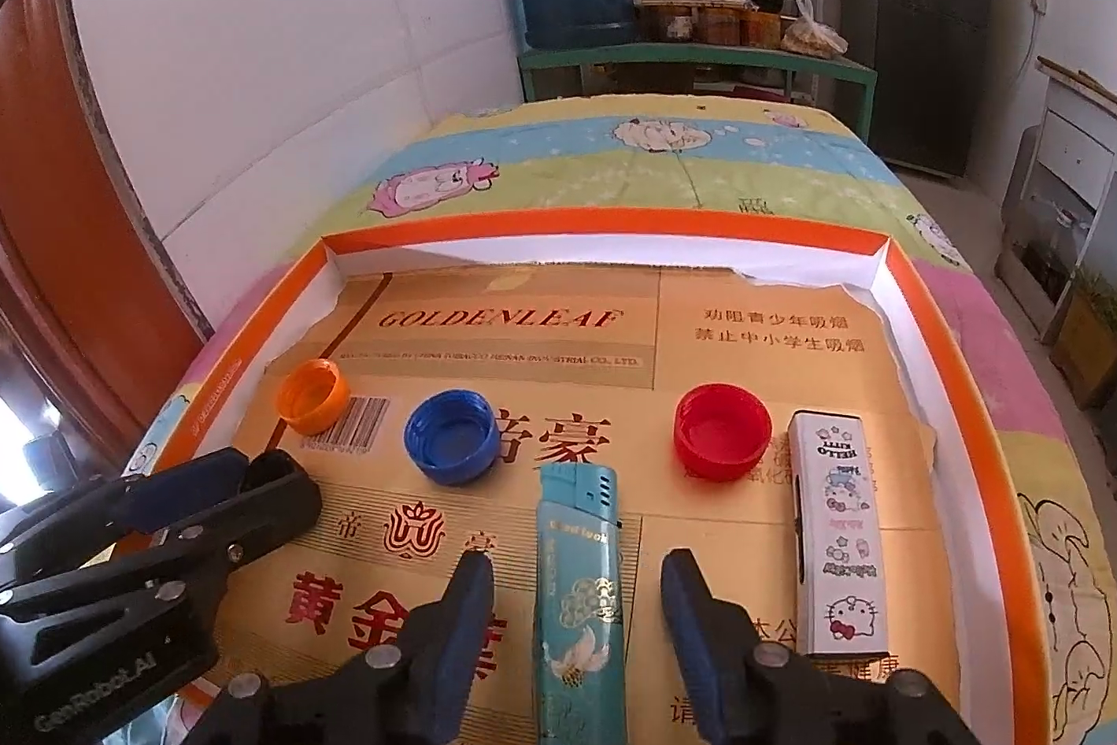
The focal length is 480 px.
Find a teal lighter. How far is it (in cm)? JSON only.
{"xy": [578, 621], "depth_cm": 11.4}
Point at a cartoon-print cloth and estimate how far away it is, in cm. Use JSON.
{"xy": [578, 152], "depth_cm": 34.5}
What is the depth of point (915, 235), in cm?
24.3
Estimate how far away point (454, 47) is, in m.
0.54
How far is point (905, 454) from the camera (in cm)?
14.3
